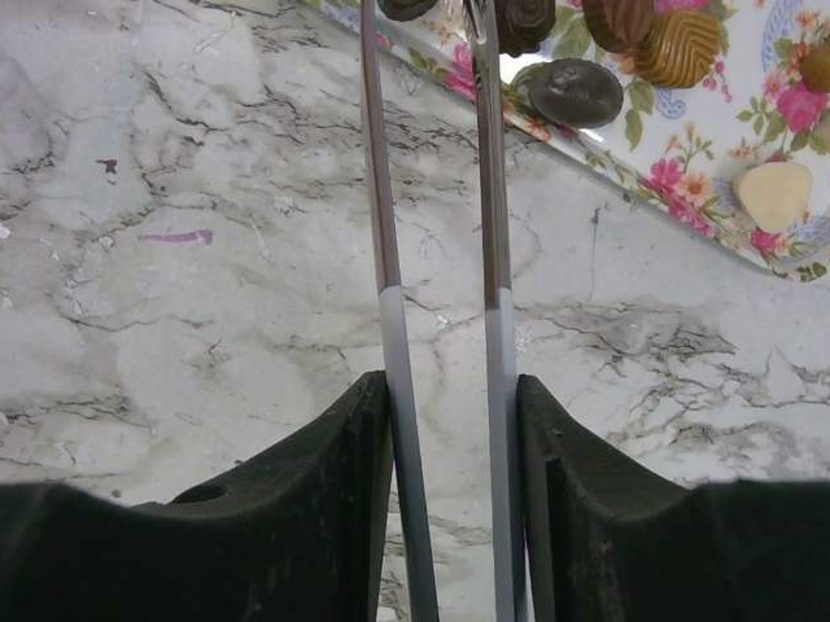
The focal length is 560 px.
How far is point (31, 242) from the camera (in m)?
0.21
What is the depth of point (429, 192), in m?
0.23
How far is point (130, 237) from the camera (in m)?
0.21
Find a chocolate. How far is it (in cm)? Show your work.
Location: (576, 93)
Opposite edges: (528, 93), (623, 93)
Size in the image = 623 - 528 = 95 px
Actual size: about 3.6 cm
Depth = focal length * actual size / size in the image = 560 * 3.6 / 95 = 21.2 cm
